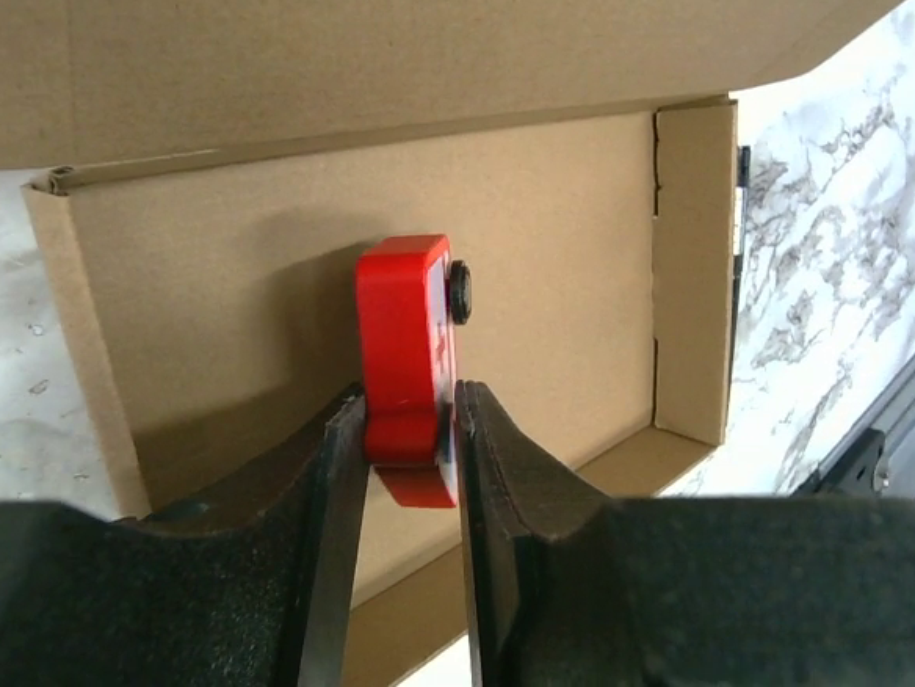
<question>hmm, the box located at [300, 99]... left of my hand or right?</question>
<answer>Left</answer>
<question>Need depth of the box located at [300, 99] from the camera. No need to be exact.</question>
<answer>Roughly 0.10 m</answer>
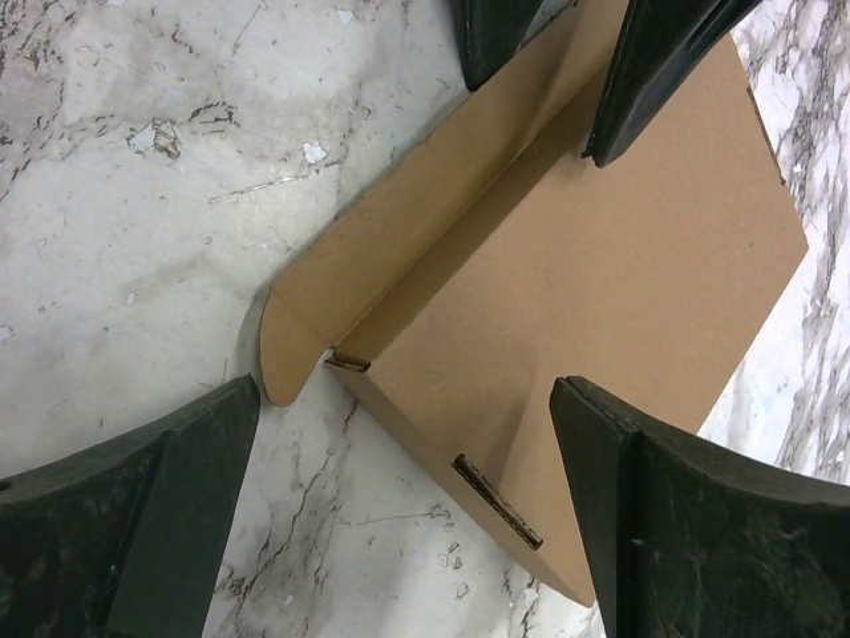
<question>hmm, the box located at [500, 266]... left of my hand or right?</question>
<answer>Right</answer>
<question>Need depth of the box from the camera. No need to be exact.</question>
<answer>Roughly 0.16 m</answer>
